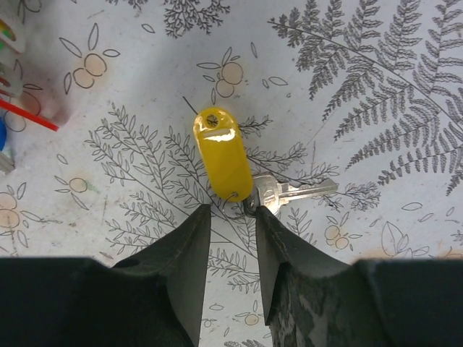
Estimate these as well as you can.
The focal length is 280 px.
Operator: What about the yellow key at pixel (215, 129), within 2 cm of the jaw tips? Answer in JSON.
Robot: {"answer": false}
